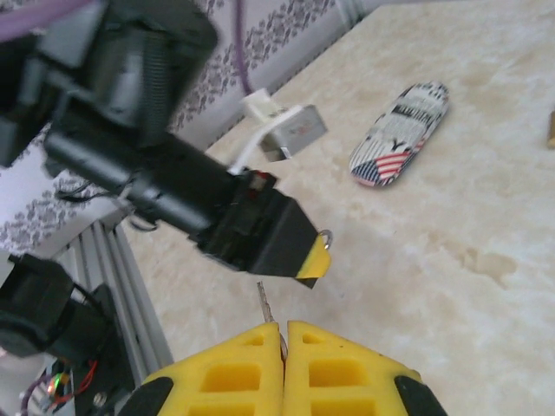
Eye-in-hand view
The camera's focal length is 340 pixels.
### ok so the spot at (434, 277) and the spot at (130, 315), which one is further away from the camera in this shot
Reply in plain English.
The spot at (130, 315) is the more distant one.

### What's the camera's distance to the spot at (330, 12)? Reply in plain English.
About 769 mm.

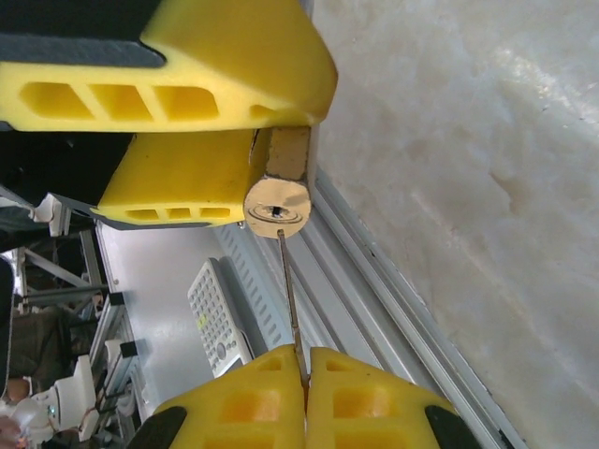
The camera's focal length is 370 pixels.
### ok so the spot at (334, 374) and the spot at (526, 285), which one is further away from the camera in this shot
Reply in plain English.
The spot at (526, 285) is the more distant one.

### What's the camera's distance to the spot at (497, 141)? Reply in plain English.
About 196 mm.

